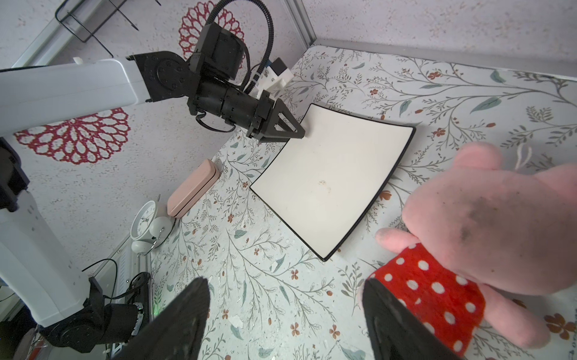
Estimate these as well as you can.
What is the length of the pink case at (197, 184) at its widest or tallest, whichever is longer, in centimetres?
17.0 cm
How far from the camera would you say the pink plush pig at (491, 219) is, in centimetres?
15.4 cm
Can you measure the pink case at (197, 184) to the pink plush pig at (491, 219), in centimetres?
52.9 cm
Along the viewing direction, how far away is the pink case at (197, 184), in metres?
0.517 m
